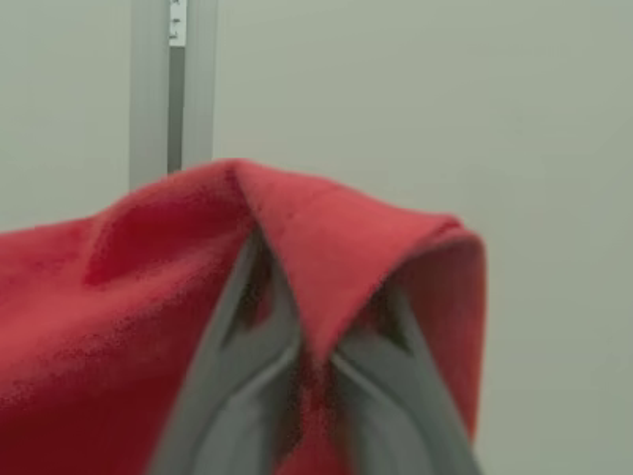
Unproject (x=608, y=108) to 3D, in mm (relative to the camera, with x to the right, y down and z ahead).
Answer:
(279, -125, 751)

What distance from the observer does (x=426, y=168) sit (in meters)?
0.773

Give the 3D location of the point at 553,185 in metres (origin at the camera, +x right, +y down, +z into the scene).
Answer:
(0.229, -0.051, 0.765)

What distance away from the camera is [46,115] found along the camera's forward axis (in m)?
0.770

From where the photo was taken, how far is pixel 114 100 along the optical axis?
765mm

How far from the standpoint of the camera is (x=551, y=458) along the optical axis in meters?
0.801

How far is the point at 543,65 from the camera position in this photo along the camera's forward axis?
2.463 feet

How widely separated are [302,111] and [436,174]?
0.147 m

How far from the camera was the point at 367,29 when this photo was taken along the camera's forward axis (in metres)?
0.761

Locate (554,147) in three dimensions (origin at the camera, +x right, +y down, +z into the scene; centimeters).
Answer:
(23.0, -8.8, 76.0)

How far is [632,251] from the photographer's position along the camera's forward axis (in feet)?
2.517

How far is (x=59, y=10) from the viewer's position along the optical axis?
29.79 inches

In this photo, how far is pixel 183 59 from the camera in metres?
0.778
